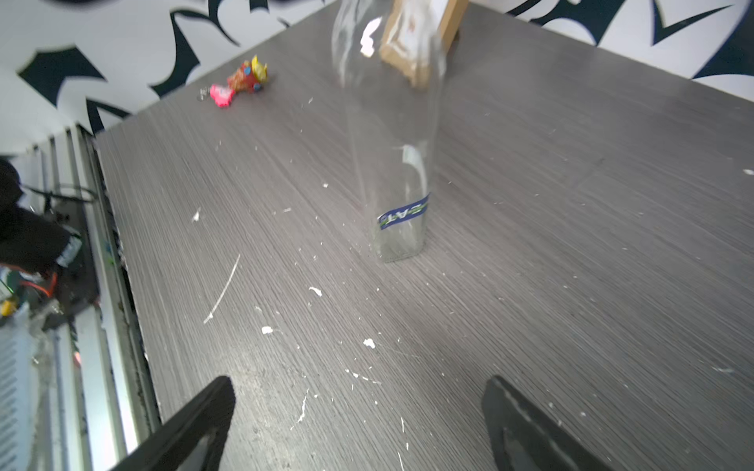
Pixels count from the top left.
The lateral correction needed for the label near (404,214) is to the right.
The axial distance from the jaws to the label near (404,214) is 13.7 cm.
